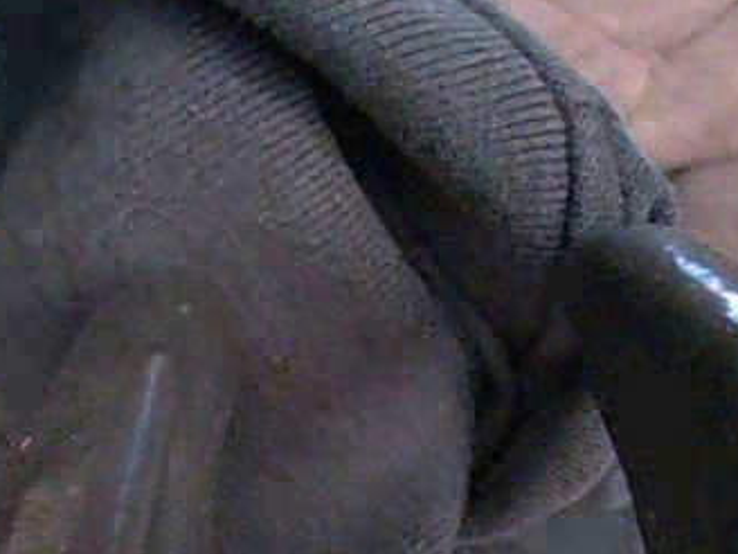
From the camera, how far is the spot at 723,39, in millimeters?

~992 millimeters

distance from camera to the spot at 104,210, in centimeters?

~10.0 centimeters

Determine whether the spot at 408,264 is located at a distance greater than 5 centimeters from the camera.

yes

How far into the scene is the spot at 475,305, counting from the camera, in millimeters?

~115 millimeters

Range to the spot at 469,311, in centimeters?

~11.5 centimeters

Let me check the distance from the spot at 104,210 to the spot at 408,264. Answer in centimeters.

~3.7 centimeters

